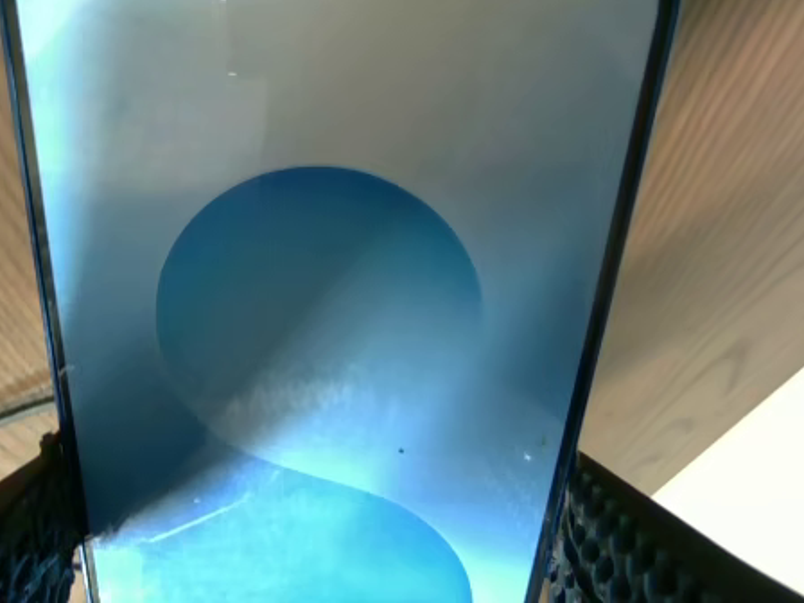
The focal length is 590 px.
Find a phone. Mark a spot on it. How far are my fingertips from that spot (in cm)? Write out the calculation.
Where the fingertips would meet: at (310, 487), depth ≈ 9.5 cm
Phone: at (334, 133), depth ≈ 7.0 cm
Forward = object depth - fingertip depth = 7.0 - 9.5 = -2.5 cm
Right of the fingertips ≈ 0.3 cm
Down from the fingertips ≈ -5.1 cm
Distance = √(forward² + right² + down²) = √((-2.5)² + 0.3² + (-5.1)²) = 5.7 cm
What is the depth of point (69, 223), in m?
0.075
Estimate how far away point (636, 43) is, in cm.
6.5
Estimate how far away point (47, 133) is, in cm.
7.1
